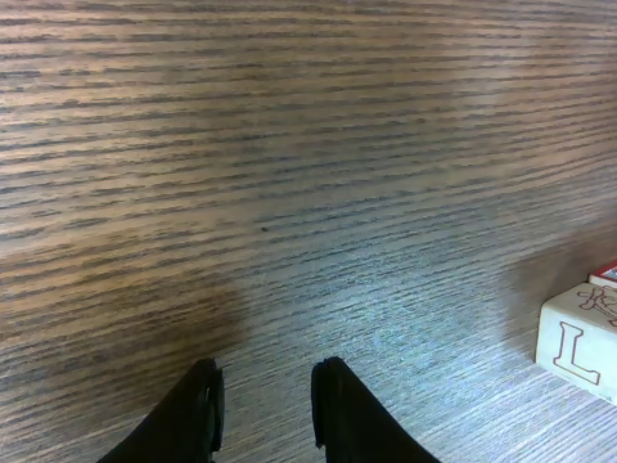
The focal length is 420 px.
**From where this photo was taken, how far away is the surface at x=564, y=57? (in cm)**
About 14.3 centimetres

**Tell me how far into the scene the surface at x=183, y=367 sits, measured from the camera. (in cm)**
About 9.6 centimetres

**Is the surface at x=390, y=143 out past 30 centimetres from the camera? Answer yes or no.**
No

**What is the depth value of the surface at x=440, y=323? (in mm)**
About 142 millimetres

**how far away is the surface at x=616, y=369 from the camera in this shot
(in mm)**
About 153 millimetres

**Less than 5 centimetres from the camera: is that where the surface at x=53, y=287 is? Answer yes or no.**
No

